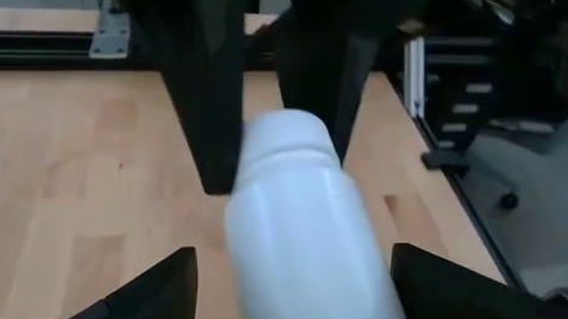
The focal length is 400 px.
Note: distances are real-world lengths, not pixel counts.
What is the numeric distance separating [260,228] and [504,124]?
1.431m

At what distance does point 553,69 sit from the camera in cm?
122.5

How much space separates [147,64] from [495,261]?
1.650ft

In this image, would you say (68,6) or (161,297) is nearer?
(161,297)

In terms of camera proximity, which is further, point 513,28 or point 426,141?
point 513,28

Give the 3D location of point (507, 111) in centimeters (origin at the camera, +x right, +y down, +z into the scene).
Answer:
(68.0, -14.5, 127.5)

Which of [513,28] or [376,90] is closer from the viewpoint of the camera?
[376,90]

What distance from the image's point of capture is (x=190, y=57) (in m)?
0.110

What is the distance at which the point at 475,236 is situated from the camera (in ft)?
1.444

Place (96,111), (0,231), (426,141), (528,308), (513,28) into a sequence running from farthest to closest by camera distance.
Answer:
1. (513,28)
2. (426,141)
3. (96,111)
4. (0,231)
5. (528,308)

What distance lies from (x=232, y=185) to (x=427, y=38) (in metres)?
0.677

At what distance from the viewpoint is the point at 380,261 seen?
3.73 inches

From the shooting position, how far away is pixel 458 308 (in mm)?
77

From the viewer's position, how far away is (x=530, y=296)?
75 millimetres

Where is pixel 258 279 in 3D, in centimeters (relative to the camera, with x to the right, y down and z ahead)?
(-0.6, 2.8, 9.0)

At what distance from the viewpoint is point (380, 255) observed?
97 millimetres

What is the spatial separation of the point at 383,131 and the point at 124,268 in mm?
368

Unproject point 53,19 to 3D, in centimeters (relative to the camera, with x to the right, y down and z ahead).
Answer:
(-37.5, -22.8, 63.2)

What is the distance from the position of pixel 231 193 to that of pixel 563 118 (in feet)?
4.999

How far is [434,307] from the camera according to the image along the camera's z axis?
0.278 ft

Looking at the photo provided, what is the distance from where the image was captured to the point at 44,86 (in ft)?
1.705

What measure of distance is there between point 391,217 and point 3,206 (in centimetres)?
40.9

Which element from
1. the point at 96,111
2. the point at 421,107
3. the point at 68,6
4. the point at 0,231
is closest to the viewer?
the point at 0,231
